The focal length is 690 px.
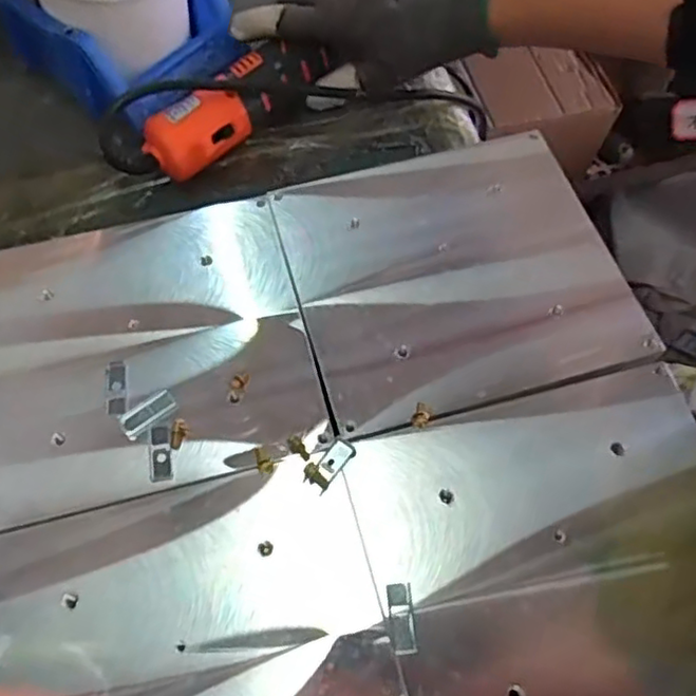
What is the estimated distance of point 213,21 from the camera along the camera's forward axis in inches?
18.15

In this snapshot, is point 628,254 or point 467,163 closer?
point 467,163

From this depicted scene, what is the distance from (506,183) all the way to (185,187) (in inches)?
8.11

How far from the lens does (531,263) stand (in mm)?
349

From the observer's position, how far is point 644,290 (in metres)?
1.12

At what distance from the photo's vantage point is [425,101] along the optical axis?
0.47 meters

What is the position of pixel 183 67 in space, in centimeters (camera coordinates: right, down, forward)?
(-11.1, -18.8, 46.1)

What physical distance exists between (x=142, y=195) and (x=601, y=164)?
2.443ft

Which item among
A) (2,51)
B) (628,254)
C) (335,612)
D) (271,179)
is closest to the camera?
(335,612)

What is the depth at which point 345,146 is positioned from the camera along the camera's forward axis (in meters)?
0.46

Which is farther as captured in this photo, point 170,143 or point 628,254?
point 628,254

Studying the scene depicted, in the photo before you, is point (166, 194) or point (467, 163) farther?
point (166, 194)

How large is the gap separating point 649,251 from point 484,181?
0.85m

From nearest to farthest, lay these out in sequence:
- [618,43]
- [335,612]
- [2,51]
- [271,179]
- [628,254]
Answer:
[335,612], [618,43], [271,179], [2,51], [628,254]

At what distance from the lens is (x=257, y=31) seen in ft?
1.46

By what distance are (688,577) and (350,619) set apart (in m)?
0.15

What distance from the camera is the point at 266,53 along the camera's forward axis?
0.45 meters

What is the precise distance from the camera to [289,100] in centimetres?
46.6

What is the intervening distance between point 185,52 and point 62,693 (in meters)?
0.39

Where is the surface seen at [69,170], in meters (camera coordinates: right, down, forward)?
(-0.183, -0.117, 0.450)

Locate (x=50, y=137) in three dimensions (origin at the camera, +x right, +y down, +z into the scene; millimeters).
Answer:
(-203, -143, 467)

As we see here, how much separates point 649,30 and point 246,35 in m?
0.24

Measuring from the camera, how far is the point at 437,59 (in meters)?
0.45
